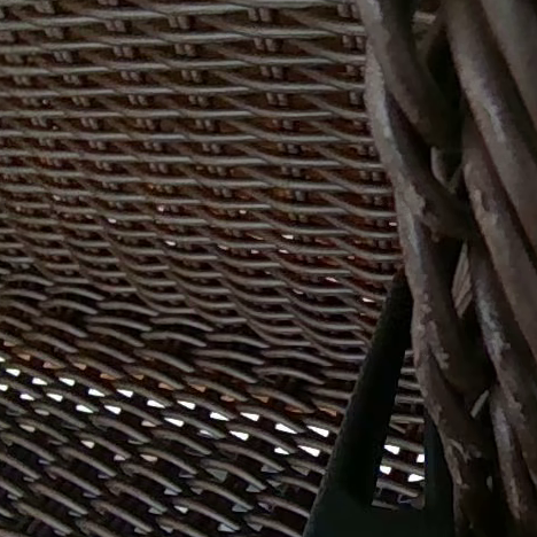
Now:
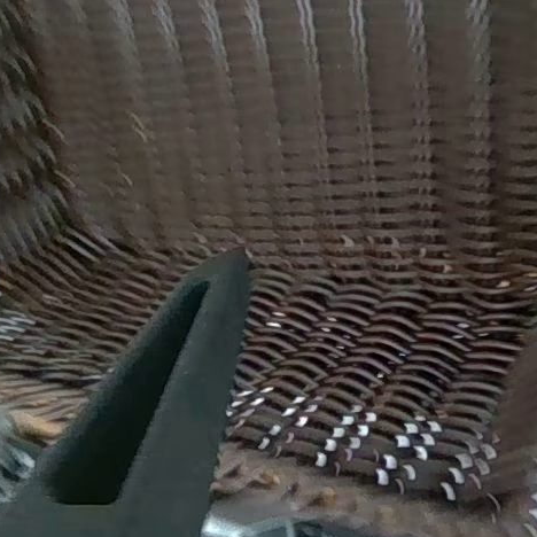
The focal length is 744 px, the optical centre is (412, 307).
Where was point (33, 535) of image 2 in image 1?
on the gripper
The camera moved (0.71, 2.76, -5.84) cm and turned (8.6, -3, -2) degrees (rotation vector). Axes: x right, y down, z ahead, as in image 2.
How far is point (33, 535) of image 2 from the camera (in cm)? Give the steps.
Match in image 1: it moves with the camera, so can't triangulate
Depth: about 7.7 cm
